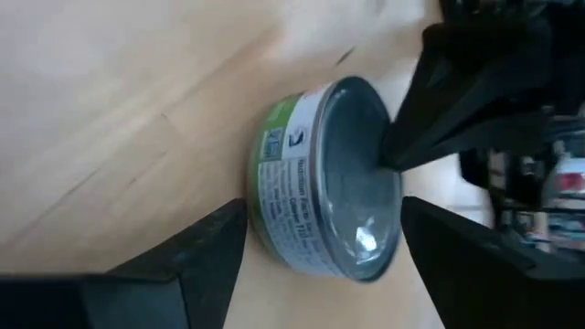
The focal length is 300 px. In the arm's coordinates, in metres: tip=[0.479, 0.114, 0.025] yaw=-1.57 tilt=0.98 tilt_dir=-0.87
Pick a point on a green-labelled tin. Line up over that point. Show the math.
Green-labelled tin: pixel (325, 195)
Spot straight below the gripper: (321, 215)
Error right in the image: about -0.007 m
Error up in the image: about 0.007 m
Image right, in the arm's axes = (cos(yaw), sin(yaw)) = (cos(-1.57), sin(-1.57)) = (0.001, -1.000)
Image up, in the arm's axes = (-sin(yaw), cos(yaw)) = (1.000, 0.001)
Move = error right * image right + error up * image up = -0.007 * (0.001, -1.000) + 0.007 * (1.000, 0.001) = (0.007, 0.007) m
New position = tip + move = (0.479, 0.114) + (0.007, 0.007) = (0.486, 0.121) m
Length of the move = sqrt(0.007^2 + 0.007^2) = 0.010 m
Lined up already (within 0.02 m)? 0.010 < 0.02, so yes
